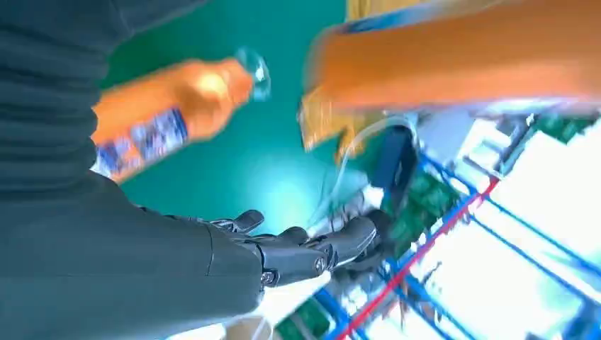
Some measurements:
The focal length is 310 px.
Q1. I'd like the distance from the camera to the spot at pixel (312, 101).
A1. Roughly 55cm from the viewpoint.

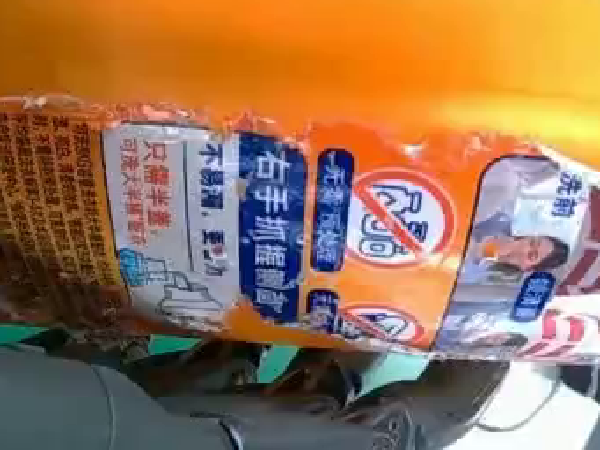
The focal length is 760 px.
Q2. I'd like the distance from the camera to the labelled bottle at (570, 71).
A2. Roughly 10cm from the viewpoint.

